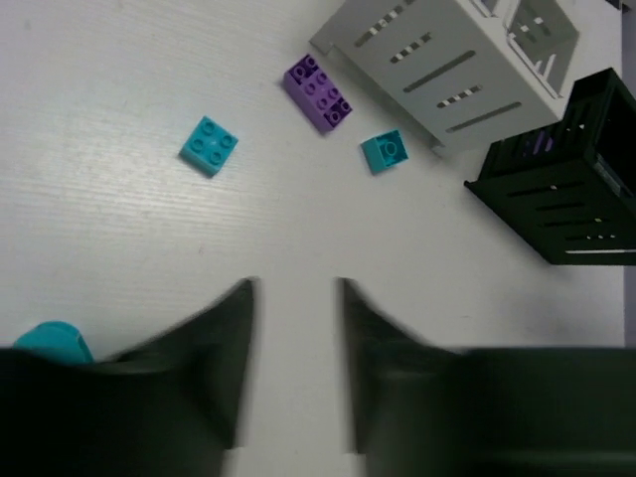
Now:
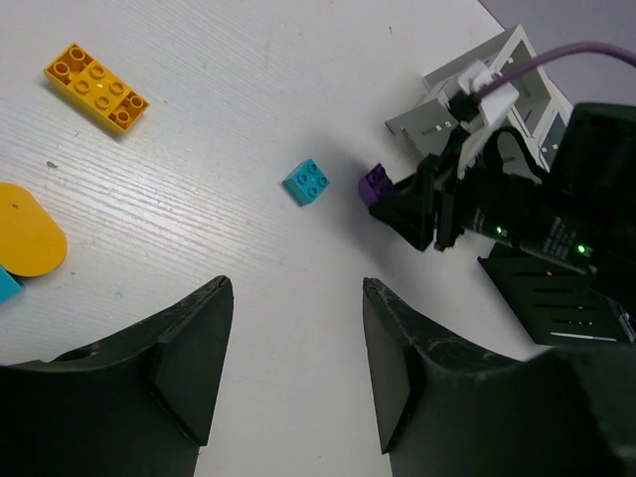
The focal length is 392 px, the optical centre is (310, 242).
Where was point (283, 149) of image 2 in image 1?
[171, 111]
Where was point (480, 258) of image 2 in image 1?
[467, 183]
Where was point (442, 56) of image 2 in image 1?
out of view
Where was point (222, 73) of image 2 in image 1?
[55, 28]
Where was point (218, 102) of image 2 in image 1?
[61, 71]
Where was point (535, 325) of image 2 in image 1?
[546, 246]
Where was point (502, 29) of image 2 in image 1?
out of view
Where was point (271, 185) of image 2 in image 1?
[164, 161]
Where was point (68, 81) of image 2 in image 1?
out of view
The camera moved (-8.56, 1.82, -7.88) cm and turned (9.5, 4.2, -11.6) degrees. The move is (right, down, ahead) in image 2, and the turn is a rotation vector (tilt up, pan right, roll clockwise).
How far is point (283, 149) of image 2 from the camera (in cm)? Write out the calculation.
Same point in image 1: (171, 111)
Lens distortion: small
Corrected for the turn = (171, 111) rotated by (-9.5, -4.2, 11.6) degrees = (168, 150)
Shift in x = 168 - 283 = -115 px
Pixels from centre = 168 - 310 = -142 px
Depth = (focal length * move right - pixels from centre * move ahead) / shift = (392 * (-8.56) - (-142) * (-7.88)) / (-115) = (-3355.52 - 1118.96) / (-115) = -4474.48 / (-115) = 38.9 cm
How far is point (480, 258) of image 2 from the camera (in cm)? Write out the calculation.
Same point in image 1: (467, 183)
Lens distortion: small
Corrected for the turn = (467, 183) rotated by (-9.5, -4.2, 11.6) degrees = (436, 278)
Shift in x = 436 - 480 = -44 px
Pixels from centre = 436 - 310 = 126 px
Depth = (focal length * move right - pixels from centre * move ahead) / shift = (392 * (-8.56) - 126 * (-7.88)) / (-44) = (-3355.52 - (-992.88)) / (-44) = -2362.64 / (-44) = 53.7 cm
